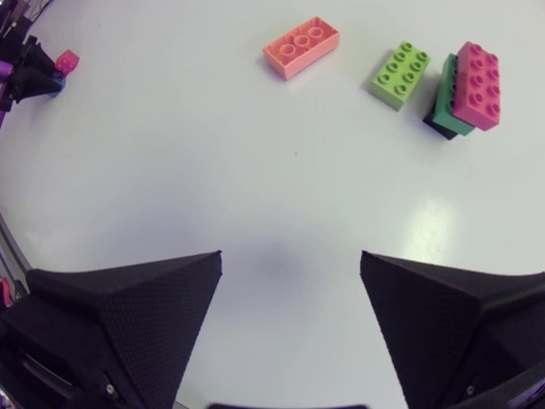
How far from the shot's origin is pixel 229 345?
192mm

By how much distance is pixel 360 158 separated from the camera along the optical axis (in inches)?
7.50

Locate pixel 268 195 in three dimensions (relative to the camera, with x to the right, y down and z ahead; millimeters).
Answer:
(-3, -7, 200)

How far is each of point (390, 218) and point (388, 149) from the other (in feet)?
0.181

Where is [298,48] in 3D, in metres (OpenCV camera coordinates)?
(0.020, -0.133, 0.191)

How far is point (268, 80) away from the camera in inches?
8.32

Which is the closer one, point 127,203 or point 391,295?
point 391,295

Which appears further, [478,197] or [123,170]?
[123,170]

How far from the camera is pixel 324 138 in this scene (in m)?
0.197

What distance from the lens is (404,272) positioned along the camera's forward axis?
78 mm

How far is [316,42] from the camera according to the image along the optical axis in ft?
0.627

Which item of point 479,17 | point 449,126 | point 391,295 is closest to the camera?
point 391,295

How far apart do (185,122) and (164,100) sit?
0.041 metres

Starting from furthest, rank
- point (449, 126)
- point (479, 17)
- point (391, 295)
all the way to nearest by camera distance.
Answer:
point (479, 17) > point (449, 126) > point (391, 295)

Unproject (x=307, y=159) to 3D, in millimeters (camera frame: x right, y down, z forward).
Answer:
(27, -35, 197)

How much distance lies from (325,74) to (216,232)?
0.535 feet

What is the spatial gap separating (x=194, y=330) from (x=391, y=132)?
0.193 meters

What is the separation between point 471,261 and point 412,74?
16.4 centimetres

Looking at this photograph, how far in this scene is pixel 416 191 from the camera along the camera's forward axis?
0.180 metres

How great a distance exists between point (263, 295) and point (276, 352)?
0.050 m

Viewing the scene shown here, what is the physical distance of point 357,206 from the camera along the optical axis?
0.187 meters

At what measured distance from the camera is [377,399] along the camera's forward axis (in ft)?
0.538

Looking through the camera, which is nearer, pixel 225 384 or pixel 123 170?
pixel 225 384
